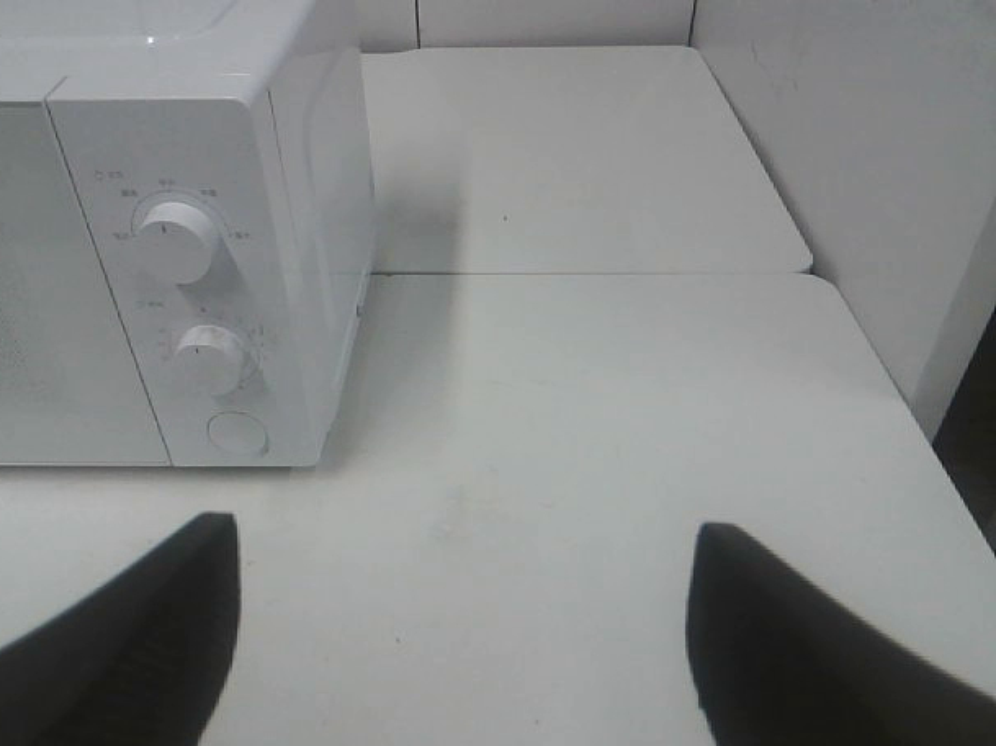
> Is the round button at (x=234, y=432) farther from the right or left edge of the photo?
[A] left [B] right
[B]
> To tap the round button at (x=234, y=432) on the edge farthest from the gripper, which edge should the gripper aim for, left or right as seen by the camera?
[A] right [B] left
[B]
